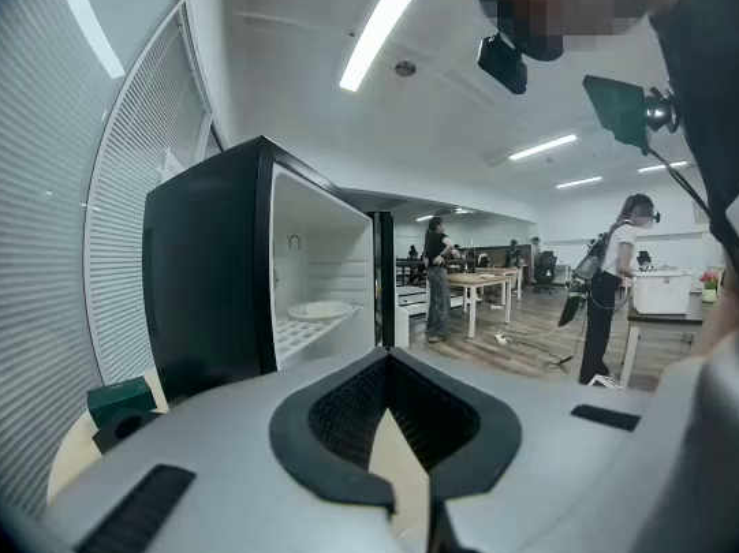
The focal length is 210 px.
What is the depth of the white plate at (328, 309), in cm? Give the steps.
True size ≈ 14.4 cm
Edge pixels: (288, 311), (350, 311)
Size in the image = 350 − 288 = 62 px
Depth = focal length × true size ÷ size in the image = 210 × 14.4 ÷ 62 = 48.8 cm
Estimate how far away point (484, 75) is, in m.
2.246
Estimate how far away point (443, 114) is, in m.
2.983
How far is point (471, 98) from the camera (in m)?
2.620
